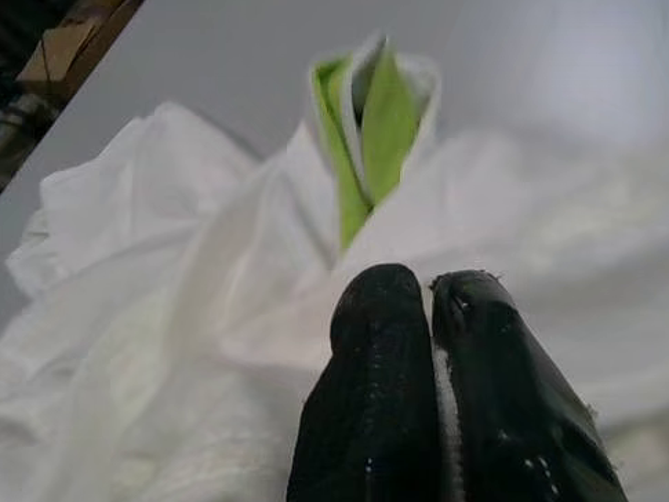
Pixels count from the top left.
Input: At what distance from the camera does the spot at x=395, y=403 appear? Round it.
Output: About 6cm from the camera.
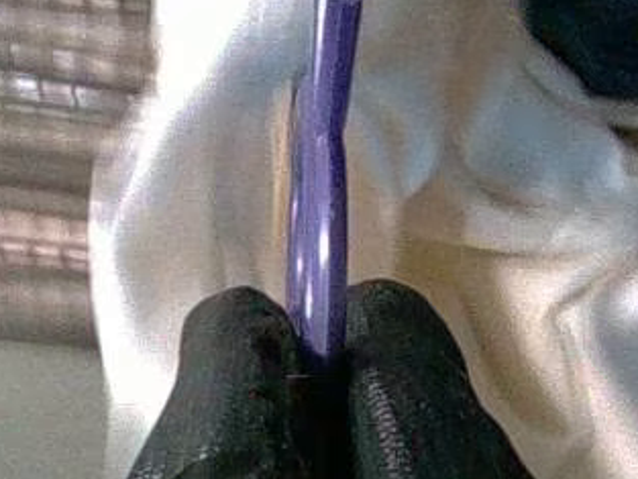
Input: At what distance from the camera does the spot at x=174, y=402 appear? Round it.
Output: About 7cm from the camera.
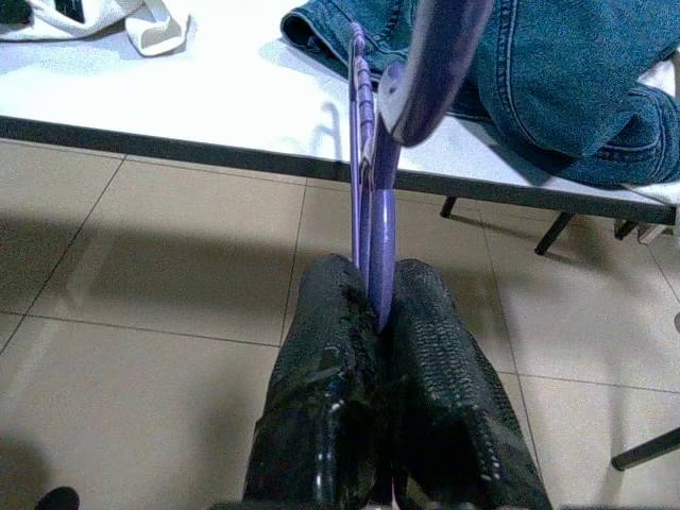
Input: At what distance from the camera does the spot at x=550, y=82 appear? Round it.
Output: About 24cm from the camera.
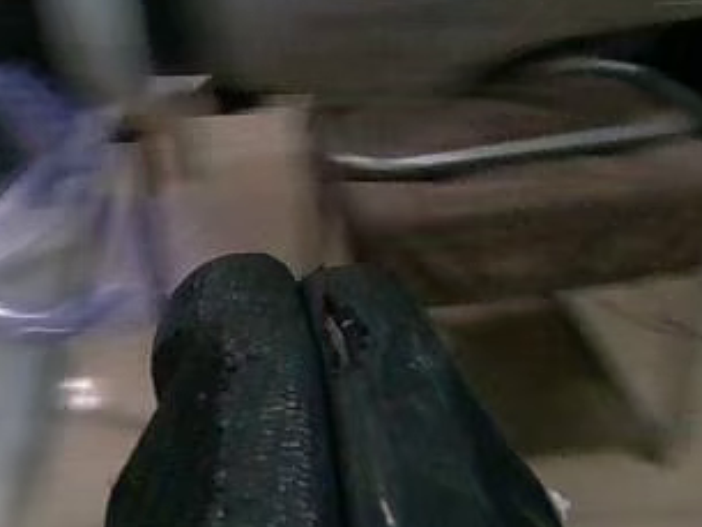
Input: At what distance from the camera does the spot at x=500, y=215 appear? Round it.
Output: About 97cm from the camera.
